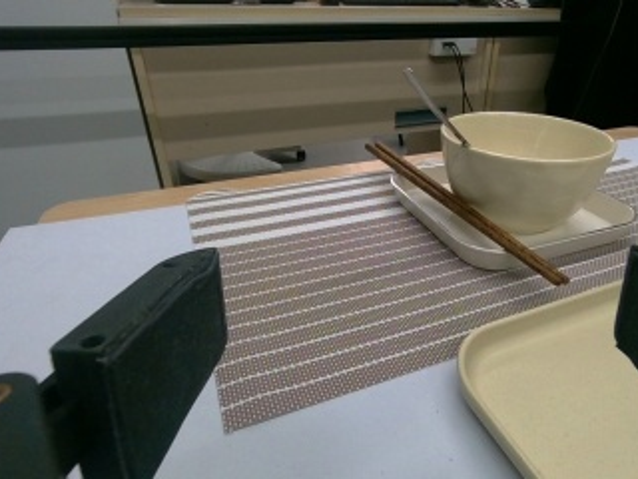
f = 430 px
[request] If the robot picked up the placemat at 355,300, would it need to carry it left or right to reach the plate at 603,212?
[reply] right
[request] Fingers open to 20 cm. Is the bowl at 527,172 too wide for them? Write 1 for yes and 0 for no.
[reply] 0
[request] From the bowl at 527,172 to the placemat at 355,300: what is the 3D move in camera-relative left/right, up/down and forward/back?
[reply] 10.5 cm left / 7.6 cm down / 1.6 cm back
